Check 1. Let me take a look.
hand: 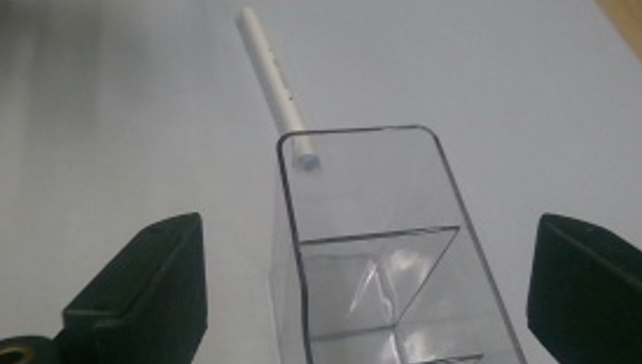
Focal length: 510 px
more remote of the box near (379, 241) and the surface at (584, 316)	The box near (379, 241).
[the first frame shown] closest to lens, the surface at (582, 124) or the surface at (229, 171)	The surface at (229, 171).
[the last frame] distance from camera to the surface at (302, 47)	0.377 meters.
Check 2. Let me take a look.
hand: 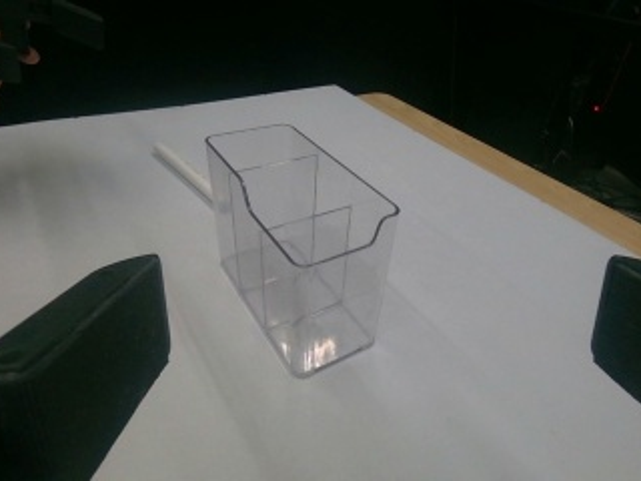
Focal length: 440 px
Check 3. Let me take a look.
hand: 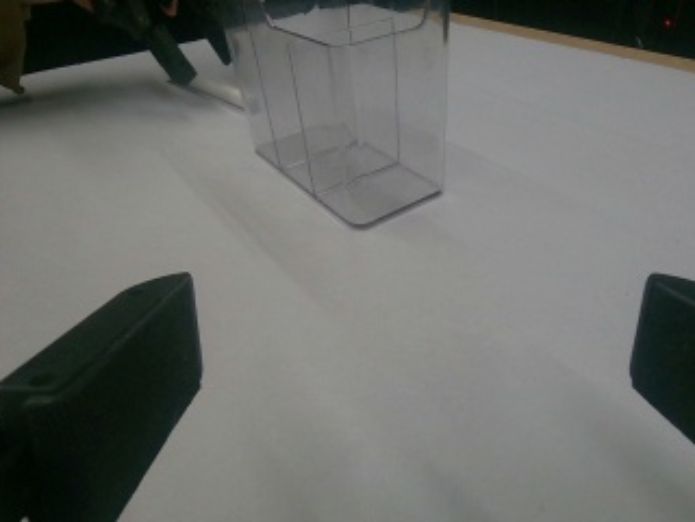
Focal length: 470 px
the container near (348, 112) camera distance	0.196 meters.
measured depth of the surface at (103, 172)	0.311 meters.
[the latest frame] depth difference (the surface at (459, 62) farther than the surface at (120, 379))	0.369 meters.
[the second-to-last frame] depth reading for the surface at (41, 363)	0.055 meters.
